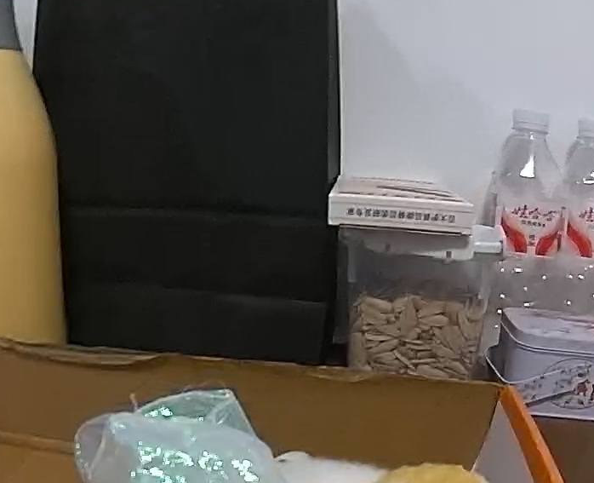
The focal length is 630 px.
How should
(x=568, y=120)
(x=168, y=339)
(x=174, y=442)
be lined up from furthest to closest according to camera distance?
(x=568, y=120) > (x=168, y=339) > (x=174, y=442)

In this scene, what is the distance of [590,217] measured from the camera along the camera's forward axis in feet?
1.61

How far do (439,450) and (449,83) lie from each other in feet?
1.14

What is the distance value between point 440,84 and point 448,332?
0.23 meters

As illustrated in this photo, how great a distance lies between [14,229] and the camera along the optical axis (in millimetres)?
382

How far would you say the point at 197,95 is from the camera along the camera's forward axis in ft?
1.53

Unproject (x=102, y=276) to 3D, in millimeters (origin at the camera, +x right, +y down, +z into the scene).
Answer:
(-156, 26, 494)

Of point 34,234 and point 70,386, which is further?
point 34,234

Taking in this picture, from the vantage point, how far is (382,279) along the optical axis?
17.64 inches

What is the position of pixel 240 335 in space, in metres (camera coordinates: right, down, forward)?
(-0.043, 0.071, 0.475)

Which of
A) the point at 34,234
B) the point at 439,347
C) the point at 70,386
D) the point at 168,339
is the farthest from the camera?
the point at 168,339

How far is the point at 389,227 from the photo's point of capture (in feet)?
1.35

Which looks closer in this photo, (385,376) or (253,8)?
(385,376)

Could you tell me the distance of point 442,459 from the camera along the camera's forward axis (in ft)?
0.99

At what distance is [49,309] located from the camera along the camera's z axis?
0.42m

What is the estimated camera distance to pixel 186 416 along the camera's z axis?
0.439 feet

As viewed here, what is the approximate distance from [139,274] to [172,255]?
0.107 ft

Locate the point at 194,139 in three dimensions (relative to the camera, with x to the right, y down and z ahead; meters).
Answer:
(-0.075, -0.078, 0.470)

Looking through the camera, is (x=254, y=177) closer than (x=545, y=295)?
Yes

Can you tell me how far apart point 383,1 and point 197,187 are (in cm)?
24.3

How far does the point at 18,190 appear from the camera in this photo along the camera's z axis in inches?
15.04

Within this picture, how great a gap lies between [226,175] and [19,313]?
180mm

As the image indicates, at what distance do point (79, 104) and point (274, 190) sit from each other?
0.18 meters
